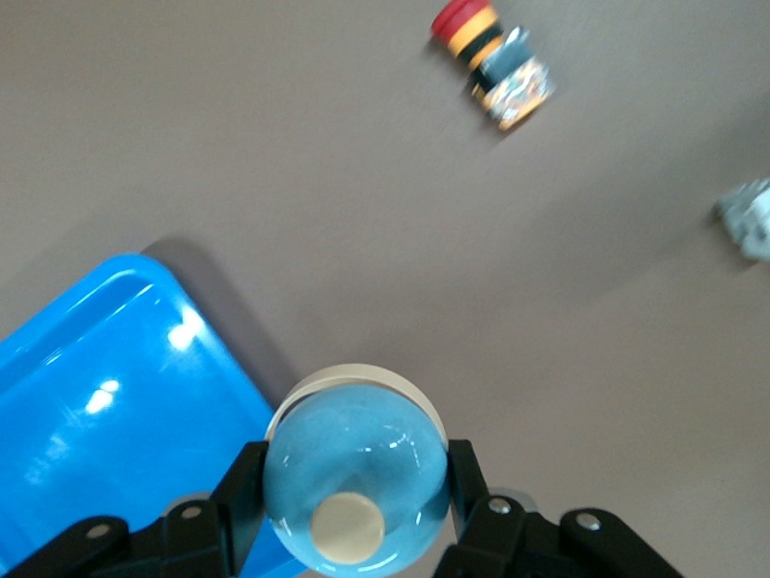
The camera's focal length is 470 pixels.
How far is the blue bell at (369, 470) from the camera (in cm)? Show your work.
Actual span ≈ 5.3 cm
Opposite edges: (264, 470), (446, 470)
Apparent span = 446 - 264 = 182 px
Distance from the camera = focal length × actual span / apparent span = 470 × 5.3 / 182 = 13.7 cm
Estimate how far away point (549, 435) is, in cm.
33.8
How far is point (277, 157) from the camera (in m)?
0.319
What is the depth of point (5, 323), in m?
0.361
